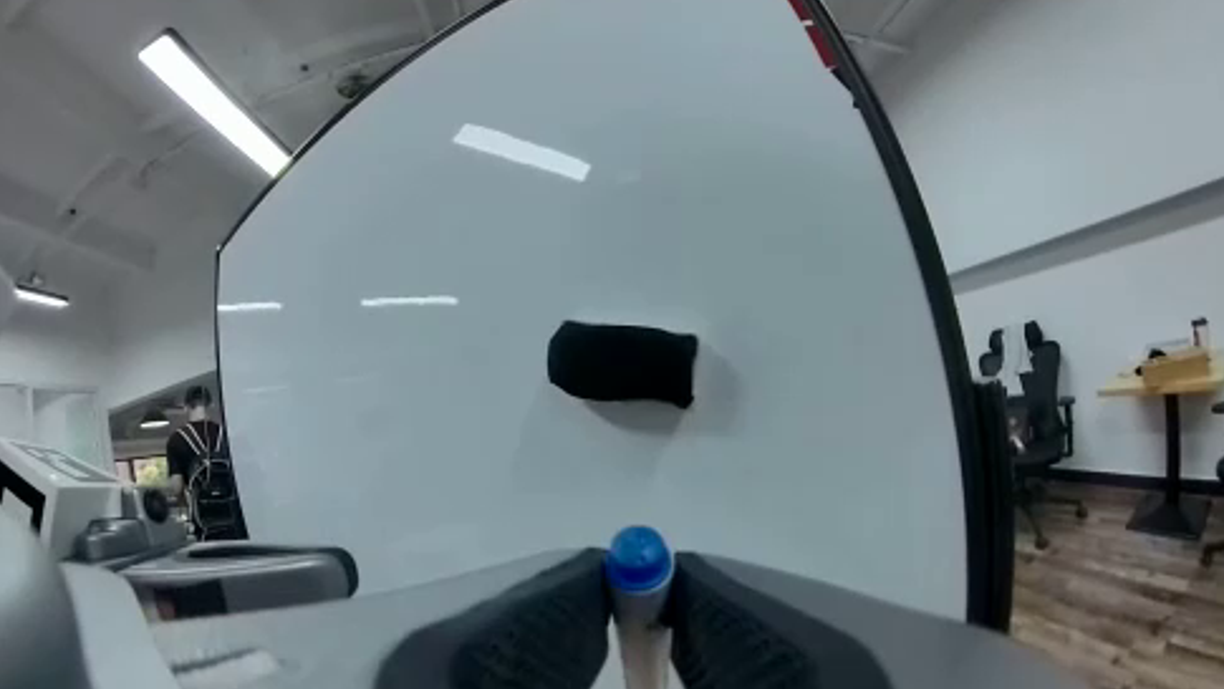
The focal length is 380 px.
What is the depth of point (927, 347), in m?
0.26
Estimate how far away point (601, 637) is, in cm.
10.0
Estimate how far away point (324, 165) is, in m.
0.45
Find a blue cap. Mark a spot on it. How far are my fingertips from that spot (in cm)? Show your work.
Where the fingertips would meet: at (620, 544), depth ≈ 10.7 cm
Blue cap: at (637, 561), depth ≈ 9.6 cm
Ahead = object depth - fingertip depth = 9.6 - 10.7 = -1.1 cm
Right of the fingertips ≈ 0.5 cm
Down from the fingertips ≈ 0.0 cm
Total distance = √(ahead² + right² + down²) = √((-1.1)² + 0.5² + 0.0²) = 1.2 cm
